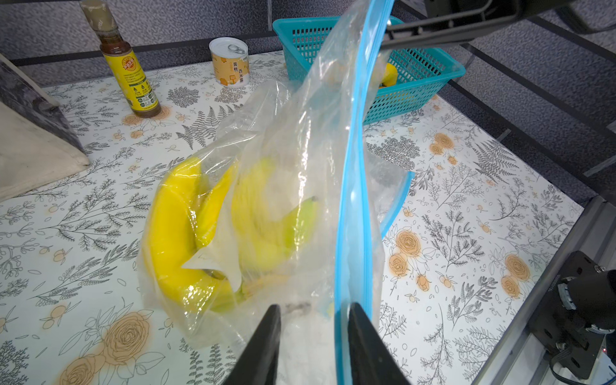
- Tell me if the can seen at (227, 48) would slide into a 5 centimetres opening without touching the sides.
- nope
- Give the depth of the can seen at (227, 48) relative to the camera. Answer in centimeters.
- The can seen at (227, 48) sits about 43 centimetres away.
